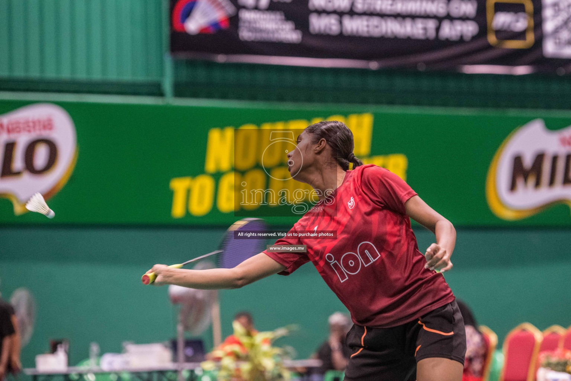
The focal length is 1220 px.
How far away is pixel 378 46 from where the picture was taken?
16.7 metres

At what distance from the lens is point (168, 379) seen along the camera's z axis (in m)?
11.8

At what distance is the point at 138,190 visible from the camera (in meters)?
15.3

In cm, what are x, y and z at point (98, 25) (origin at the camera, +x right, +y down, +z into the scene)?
(-245, -216, 1600)

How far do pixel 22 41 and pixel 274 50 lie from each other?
328cm

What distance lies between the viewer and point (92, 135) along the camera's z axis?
49.5 ft

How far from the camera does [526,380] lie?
1226 centimetres

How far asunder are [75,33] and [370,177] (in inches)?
464

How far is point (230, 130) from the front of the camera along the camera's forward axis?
15836 mm

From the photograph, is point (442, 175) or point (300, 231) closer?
point (300, 231)

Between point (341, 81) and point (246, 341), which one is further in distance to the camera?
point (341, 81)

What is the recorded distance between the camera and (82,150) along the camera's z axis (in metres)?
15.1

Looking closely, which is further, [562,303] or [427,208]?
[562,303]

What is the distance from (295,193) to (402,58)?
1167 centimetres

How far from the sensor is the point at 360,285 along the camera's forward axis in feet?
15.1

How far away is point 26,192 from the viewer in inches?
579

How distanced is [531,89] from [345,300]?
14.0 metres

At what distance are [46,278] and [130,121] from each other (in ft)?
7.26

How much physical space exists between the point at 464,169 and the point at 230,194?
336 cm

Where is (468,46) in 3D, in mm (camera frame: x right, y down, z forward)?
(2568, -2016, 17141)

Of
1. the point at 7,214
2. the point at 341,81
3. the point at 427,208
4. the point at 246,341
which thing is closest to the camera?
the point at 427,208

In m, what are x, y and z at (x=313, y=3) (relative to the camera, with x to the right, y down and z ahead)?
(0.38, -2.49, 16.30)

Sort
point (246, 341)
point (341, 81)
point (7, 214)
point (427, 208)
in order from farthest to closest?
1. point (341, 81)
2. point (7, 214)
3. point (246, 341)
4. point (427, 208)
